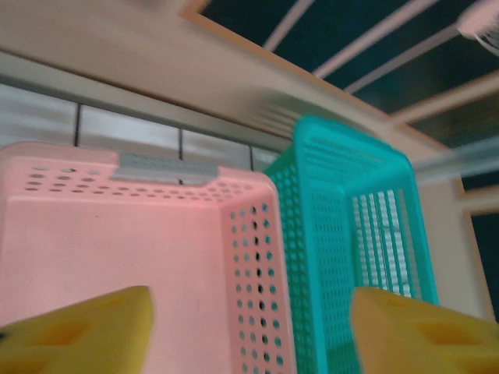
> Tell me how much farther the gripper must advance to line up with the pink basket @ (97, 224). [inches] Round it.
6
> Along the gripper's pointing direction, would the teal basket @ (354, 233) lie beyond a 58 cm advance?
no
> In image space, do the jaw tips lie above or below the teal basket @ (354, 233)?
below
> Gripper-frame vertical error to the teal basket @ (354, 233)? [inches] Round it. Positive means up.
-8
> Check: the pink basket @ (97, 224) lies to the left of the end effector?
yes
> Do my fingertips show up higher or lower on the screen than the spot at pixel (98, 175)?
lower
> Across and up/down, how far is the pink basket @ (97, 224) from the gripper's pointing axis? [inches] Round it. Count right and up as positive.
[-5, -3]
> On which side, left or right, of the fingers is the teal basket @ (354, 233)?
right
